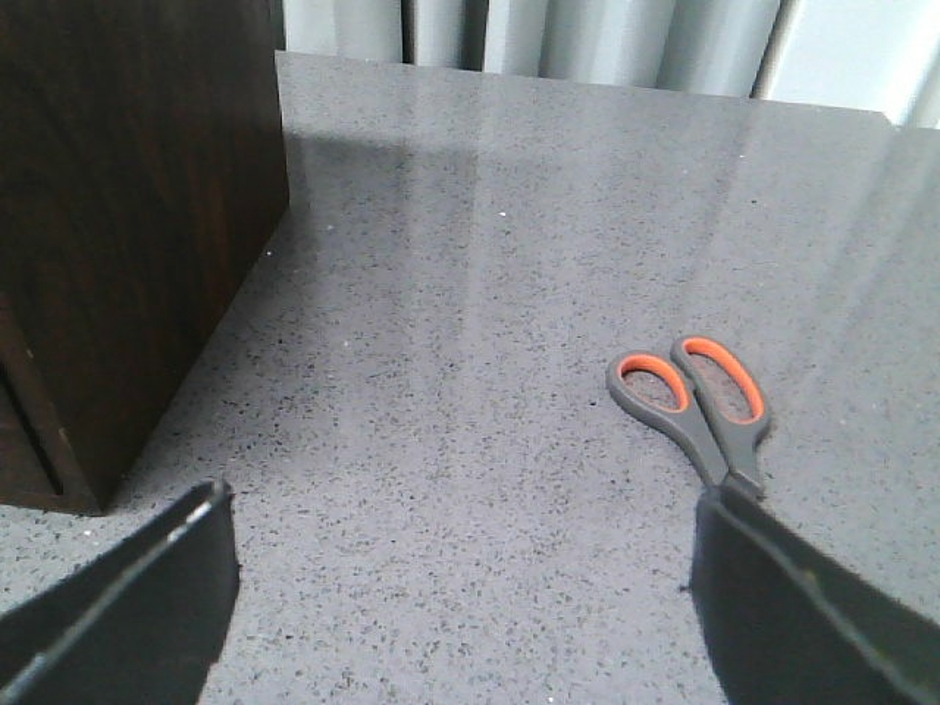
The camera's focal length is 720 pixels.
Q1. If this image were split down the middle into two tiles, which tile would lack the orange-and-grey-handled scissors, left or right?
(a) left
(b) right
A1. (a) left

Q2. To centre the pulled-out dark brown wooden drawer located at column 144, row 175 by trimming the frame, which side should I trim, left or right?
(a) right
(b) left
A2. (a) right

